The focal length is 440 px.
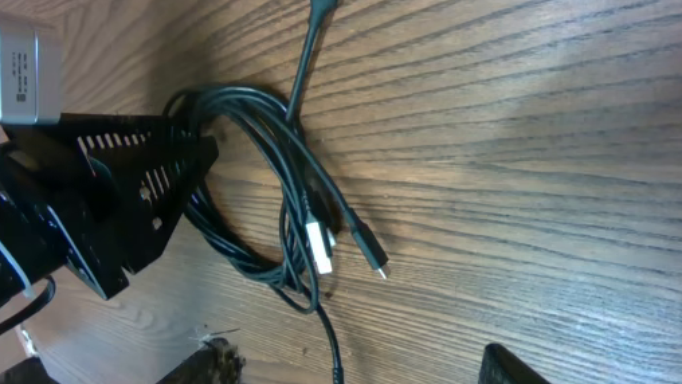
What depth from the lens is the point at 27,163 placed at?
0.208m

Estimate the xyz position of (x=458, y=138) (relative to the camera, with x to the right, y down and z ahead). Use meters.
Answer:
(0.053, -0.024, 0.192)

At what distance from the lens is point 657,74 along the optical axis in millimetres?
141

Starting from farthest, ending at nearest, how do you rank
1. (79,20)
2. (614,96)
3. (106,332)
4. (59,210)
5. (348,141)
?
(106,332)
(79,20)
(348,141)
(59,210)
(614,96)

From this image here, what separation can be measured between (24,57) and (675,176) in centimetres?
25.4

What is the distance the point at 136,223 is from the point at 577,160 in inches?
8.22

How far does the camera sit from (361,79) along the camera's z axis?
212 millimetres

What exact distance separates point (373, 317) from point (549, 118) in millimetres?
156

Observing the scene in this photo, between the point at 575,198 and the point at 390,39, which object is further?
the point at 390,39

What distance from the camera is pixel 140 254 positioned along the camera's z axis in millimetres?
234

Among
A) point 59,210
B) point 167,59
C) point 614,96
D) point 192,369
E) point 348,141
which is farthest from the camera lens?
point 167,59

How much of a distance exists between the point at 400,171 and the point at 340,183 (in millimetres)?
41

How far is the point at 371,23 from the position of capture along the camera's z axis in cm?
19.9

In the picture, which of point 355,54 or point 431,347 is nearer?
point 355,54

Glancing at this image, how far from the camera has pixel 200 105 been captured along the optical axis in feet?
0.911

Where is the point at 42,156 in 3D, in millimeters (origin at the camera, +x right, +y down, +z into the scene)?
(-140, -17, 212)

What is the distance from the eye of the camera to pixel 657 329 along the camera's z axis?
0.168 m

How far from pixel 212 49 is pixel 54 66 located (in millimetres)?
91

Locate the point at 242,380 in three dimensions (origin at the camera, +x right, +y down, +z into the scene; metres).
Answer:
(-0.089, 0.172, 0.396)

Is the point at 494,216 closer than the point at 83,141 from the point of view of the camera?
Yes

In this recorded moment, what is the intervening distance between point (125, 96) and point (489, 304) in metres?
0.300

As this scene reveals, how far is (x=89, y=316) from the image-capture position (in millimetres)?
588

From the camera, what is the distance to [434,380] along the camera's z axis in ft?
0.828
